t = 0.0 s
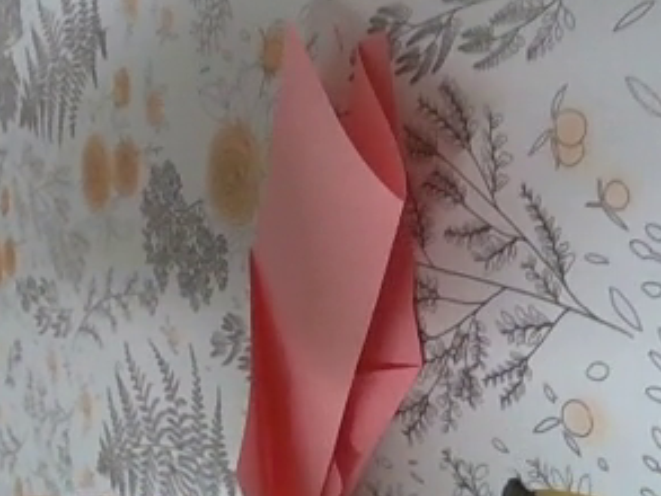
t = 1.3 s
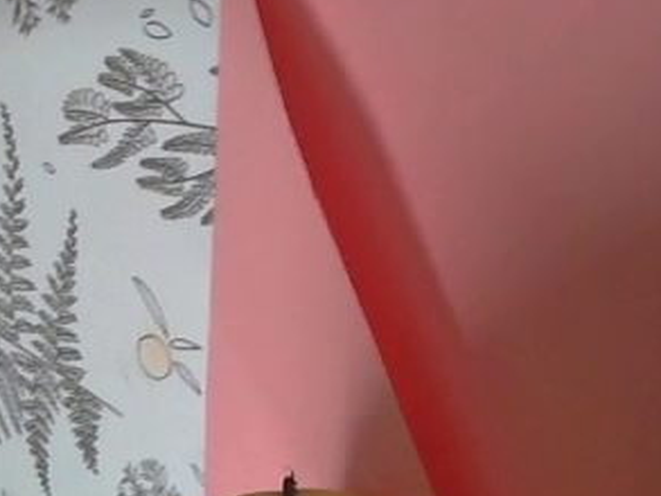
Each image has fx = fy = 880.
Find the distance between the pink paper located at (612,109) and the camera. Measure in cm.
8.7 centimetres
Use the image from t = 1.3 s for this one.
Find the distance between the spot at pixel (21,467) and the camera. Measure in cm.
18.3 centimetres
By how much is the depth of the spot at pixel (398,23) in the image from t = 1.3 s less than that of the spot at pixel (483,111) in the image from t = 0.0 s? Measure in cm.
13.1 centimetres
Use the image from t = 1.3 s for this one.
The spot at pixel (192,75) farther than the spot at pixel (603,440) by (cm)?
3.8 centimetres
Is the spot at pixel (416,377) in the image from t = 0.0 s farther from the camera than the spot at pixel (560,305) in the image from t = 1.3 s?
yes
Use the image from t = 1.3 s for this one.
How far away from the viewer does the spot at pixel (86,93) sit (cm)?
14.9 centimetres
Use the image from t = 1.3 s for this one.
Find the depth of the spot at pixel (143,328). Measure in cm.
14.9 centimetres
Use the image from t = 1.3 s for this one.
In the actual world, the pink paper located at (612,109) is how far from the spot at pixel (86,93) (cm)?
9.4 centimetres
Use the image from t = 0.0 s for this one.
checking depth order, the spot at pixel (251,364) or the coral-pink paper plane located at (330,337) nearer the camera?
the coral-pink paper plane located at (330,337)
